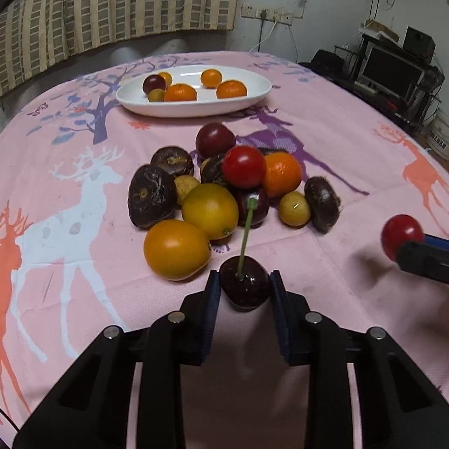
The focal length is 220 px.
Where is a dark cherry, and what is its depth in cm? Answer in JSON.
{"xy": [247, 293], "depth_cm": 10.8}
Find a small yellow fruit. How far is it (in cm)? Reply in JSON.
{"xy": [294, 211], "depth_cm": 15.6}
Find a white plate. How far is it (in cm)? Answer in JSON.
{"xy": [131, 96], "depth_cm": 28.0}
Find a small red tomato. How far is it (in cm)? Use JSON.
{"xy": [403, 228], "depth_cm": 10.0}
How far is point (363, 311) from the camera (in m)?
0.126
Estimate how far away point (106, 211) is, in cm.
15.6
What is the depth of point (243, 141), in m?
0.233
